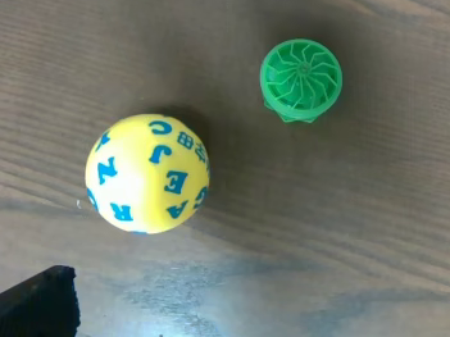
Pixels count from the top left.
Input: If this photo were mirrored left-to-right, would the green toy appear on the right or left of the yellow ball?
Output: left
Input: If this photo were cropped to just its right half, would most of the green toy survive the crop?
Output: yes
